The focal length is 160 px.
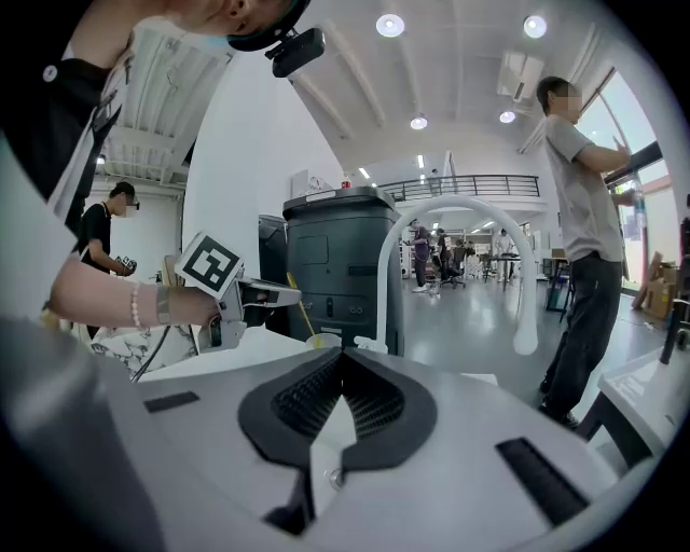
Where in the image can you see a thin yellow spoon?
(305,313)

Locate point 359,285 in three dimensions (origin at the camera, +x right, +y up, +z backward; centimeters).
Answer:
(5.7, -6.0, -63.1)

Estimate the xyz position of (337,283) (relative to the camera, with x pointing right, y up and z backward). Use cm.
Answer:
(-2.9, -5.3, -65.6)

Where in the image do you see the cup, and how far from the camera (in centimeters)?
(318,343), 33.1 centimeters

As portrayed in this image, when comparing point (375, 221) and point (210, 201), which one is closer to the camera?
point (210, 201)

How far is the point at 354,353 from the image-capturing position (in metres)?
0.096

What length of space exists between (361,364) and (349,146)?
656.5 centimetres

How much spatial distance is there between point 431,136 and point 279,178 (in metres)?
5.238

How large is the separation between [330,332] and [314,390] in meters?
0.642

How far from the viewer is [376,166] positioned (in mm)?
5217

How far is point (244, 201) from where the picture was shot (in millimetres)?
522

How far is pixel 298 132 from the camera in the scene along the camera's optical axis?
1.901m

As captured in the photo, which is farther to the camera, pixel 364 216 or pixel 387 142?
pixel 387 142

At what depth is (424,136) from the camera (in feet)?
13.127

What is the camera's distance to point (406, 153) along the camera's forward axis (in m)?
4.555

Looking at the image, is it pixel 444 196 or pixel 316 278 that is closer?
pixel 444 196

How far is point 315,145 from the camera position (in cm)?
226.4

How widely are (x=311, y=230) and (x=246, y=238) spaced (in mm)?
268

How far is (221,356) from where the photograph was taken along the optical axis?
0.366 metres
